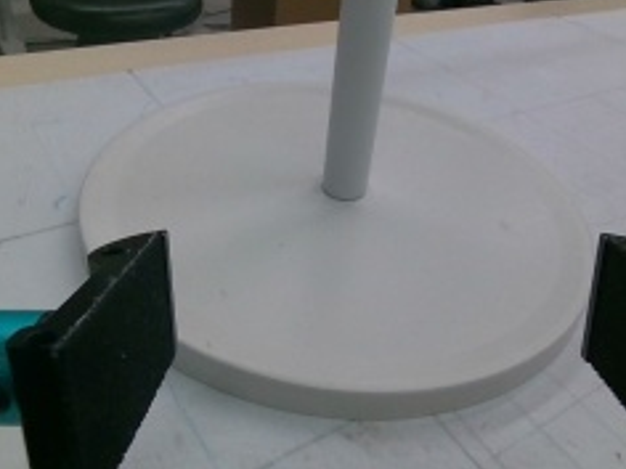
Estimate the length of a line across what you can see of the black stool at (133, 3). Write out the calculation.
Physical size ≈ 29.8 cm
Opposite edges: (33, 3), (200, 3)
Size in pixels = 200 - 33 = 167 px
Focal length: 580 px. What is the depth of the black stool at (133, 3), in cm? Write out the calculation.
Distance from the camera = focal length * physical size / size in pixels = 580 * 29.8 / 167 = 103.5 cm
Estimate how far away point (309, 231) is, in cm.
22.2
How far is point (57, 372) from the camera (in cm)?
6.6
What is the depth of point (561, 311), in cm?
20.2
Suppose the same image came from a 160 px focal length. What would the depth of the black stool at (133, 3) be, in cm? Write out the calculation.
Distance from the camera = focal length * physical size / size in pixels = 160 * 29.8 / 167 = 28.6 cm
